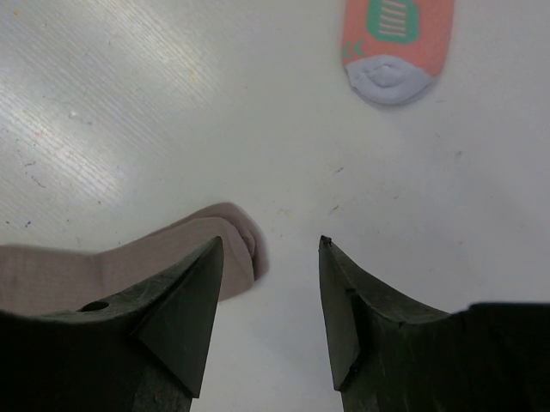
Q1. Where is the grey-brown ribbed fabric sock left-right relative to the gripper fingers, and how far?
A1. Left: 20.1 cm.

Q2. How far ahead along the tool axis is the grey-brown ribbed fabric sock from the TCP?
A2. 5.1 cm.

